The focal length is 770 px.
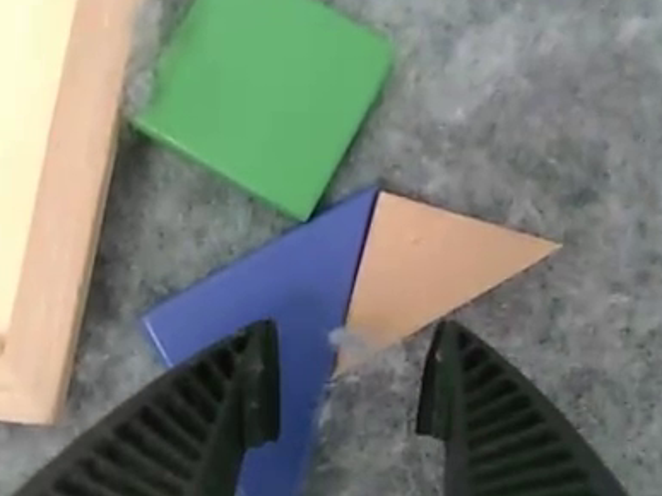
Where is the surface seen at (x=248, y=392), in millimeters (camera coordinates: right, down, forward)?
(-12, 21, 114)

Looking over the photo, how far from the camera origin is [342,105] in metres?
0.138

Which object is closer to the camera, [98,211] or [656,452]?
[98,211]

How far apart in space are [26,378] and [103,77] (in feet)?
0.172

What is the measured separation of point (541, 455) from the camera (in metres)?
0.100

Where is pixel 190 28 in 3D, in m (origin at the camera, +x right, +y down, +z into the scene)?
(-0.025, -0.039, 0.134)

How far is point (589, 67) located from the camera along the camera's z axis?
15.0cm

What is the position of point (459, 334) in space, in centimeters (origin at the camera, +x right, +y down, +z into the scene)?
(2.1, 1.4, 12.9)

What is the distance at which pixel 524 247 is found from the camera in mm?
142

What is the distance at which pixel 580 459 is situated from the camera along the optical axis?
0.324 ft

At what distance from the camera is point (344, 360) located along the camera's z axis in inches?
5.39

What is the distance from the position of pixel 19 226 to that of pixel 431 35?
83 mm

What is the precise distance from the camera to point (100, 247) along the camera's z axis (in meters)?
0.137

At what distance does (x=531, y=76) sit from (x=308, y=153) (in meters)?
0.047

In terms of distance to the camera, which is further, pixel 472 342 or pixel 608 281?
pixel 608 281

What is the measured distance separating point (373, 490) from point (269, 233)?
50 millimetres

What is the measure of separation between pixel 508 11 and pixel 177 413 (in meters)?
0.098

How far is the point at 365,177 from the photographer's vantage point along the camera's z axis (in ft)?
0.471

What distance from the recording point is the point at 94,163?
0.430 ft

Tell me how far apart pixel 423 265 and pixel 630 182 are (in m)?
0.047

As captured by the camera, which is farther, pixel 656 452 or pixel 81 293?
pixel 656 452
